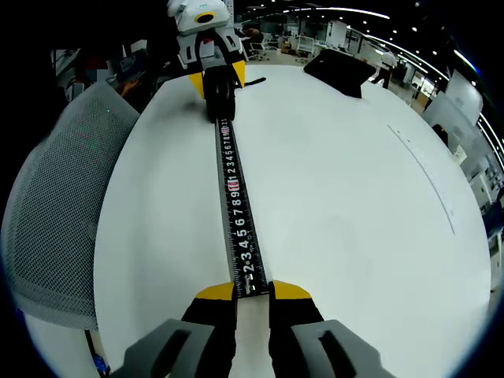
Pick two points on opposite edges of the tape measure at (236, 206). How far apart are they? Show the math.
True size ≈ 2.6 cm
Edges: (222, 210), (249, 204)
Apparent size = √((249 − 222)² + (210 − 204)²) = 28 px
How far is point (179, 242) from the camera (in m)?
0.148
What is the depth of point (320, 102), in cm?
27.8
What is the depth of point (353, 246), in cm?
14.3
